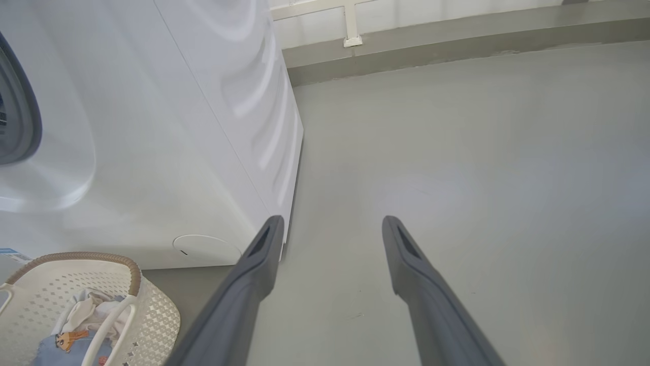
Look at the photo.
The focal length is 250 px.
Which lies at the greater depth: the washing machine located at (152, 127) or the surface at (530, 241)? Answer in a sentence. Of the washing machine located at (152, 127) and the surface at (530, 241), the more remote from the camera is the surface at (530, 241).
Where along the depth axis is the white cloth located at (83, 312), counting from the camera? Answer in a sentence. From where the picture was taken, the white cloth located at (83, 312) is about 395 mm away.
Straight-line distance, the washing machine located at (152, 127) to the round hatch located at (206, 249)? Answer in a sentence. The distance from the washing machine located at (152, 127) to the round hatch located at (206, 249) is 234 mm.
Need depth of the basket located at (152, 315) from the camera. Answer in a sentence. The estimated depth of the basket located at (152, 315) from the camera is 330 mm.
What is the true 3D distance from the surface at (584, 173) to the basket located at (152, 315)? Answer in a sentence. As the crow flies, the surface at (584, 173) to the basket located at (152, 315) is 740 mm.
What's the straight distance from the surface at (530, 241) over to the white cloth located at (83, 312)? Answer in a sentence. The direct distance between the surface at (530, 241) and the white cloth located at (83, 312) works out to 733 mm.
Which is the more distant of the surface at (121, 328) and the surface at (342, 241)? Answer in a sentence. Between the surface at (121, 328) and the surface at (342, 241), the greater distance from the camera belongs to the surface at (342, 241).
